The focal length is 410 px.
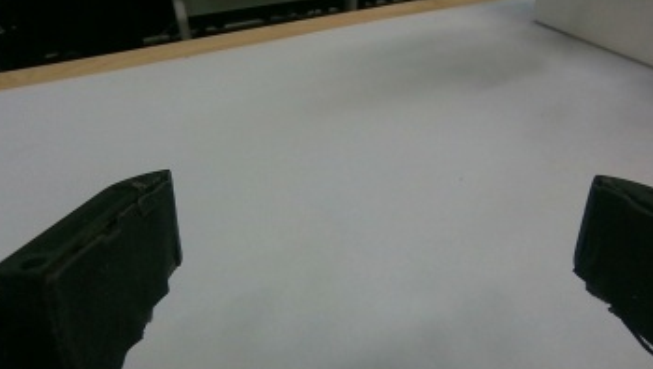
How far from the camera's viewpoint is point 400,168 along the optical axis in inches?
9.95

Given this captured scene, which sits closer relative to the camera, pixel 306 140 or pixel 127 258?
pixel 127 258

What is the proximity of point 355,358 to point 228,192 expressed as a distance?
0.121 m

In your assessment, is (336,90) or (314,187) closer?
(314,187)

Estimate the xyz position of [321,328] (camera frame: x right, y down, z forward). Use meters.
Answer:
(-0.002, 0.061, 0.172)

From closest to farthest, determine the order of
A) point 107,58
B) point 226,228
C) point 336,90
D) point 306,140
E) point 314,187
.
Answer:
point 226,228 < point 314,187 < point 306,140 < point 336,90 < point 107,58

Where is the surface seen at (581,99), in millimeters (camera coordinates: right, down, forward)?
(206, -69, 317)

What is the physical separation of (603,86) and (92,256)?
0.397m

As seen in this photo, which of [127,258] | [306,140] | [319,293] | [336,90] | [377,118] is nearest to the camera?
[127,258]

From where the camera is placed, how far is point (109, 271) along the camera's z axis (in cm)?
6.6

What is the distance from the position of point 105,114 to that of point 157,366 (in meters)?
0.217

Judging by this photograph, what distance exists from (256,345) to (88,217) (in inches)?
4.59

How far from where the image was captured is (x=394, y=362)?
161 millimetres

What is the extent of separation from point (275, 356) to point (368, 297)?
0.048 meters

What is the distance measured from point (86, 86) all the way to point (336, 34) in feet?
0.798

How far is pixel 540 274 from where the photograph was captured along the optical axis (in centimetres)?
19.0

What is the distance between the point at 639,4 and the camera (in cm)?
34.7

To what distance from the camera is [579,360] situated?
0.522 ft

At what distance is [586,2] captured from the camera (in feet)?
1.270

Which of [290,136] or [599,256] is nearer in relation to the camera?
[599,256]

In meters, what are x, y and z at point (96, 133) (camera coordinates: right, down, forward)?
(-0.163, -0.036, 0.289)

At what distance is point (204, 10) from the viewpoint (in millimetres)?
1618

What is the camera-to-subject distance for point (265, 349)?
6.53 inches
